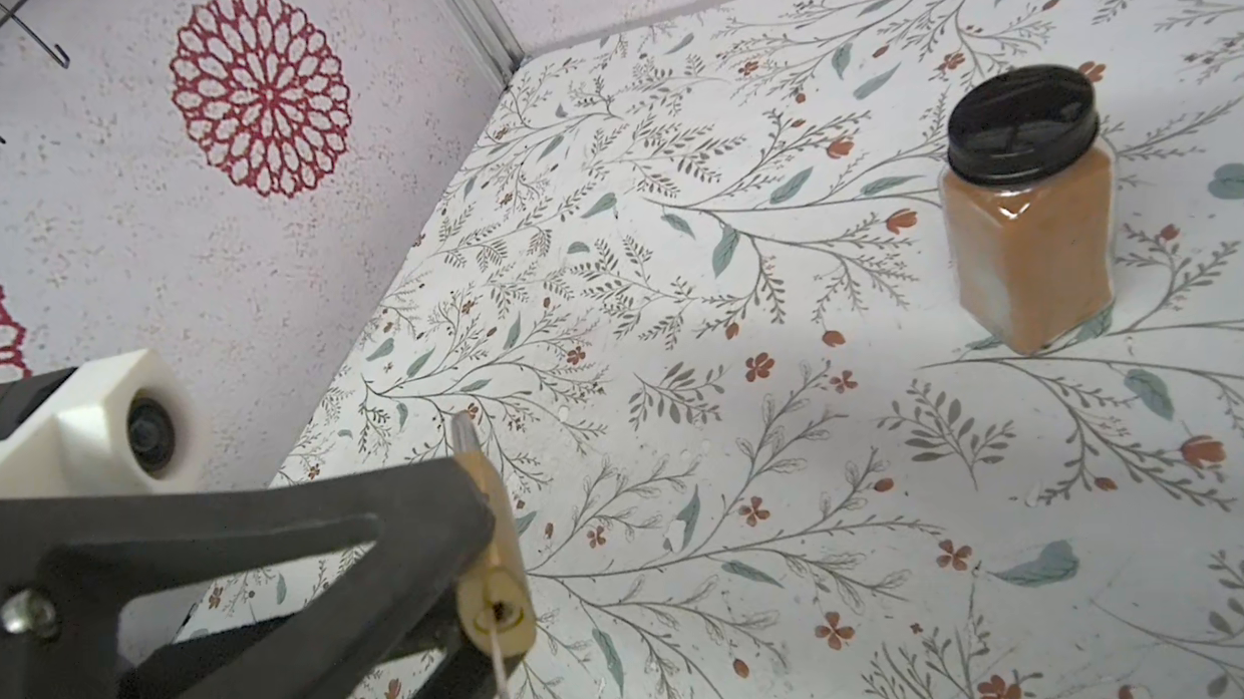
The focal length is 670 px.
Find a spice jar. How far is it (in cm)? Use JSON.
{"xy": [1029, 169], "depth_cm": 22.8}
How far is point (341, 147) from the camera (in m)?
0.69
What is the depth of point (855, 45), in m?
0.45
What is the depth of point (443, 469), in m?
0.11
